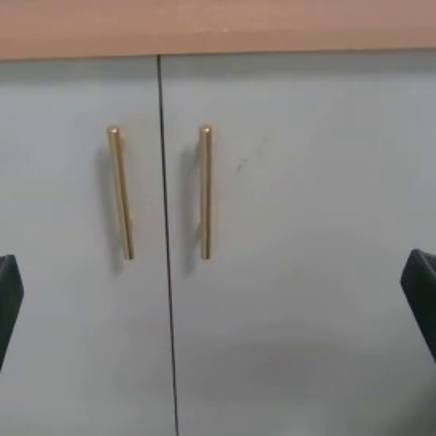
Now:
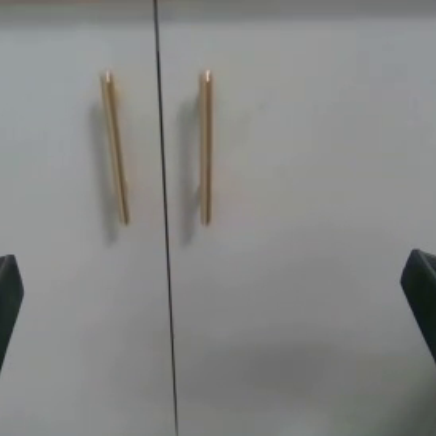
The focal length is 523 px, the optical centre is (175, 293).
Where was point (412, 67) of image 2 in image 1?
[400, 118]
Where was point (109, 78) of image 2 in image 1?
[115, 133]
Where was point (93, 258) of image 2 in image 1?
[98, 287]
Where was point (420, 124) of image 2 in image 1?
[408, 168]
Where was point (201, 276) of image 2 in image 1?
[201, 303]
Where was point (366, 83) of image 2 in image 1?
[357, 132]
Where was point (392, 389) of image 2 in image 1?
[384, 406]
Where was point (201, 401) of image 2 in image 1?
[201, 417]
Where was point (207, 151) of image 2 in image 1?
[207, 195]
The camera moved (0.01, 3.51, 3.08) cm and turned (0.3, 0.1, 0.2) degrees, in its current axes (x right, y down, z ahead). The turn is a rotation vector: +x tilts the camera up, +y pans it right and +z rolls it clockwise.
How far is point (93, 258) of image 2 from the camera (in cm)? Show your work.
In image 1: (98, 287)
Lens distortion: small
Corrected for the turn = (98, 287) rotated by (-0.3, -0.1, -0.2) degrees = (97, 290)
Shift in y = 290 − 258 = 32 px
Pixels from centre = 290 − 293 = -3 px
Depth = (focal length × move down − pixels from centre × move ahead) / shift = (523 × 3.51 − (-3) × 3.08) / 32 = (1835.73 − (-9.24)) / 32 = 1844.97 / 32 = 57.7 cm
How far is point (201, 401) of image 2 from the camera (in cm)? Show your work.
In image 1: (201, 417)
Lens distortion: small
Corrected for the turn = (201, 417) rotated by (-0.3, -0.1, -0.2) degrees = (201, 420)
Shift in y = 420 − 401 = 19 px
Pixels from centre = 420 − 293 = 127 px
Depth = (focal length × move down − pixels from centre × move ahead) / shift = (523 × 3.51 − 127 × 3.08) / 19 = (1835.73 − 391.16) / 19 = 1444.57 / 19 = 76.0 cm
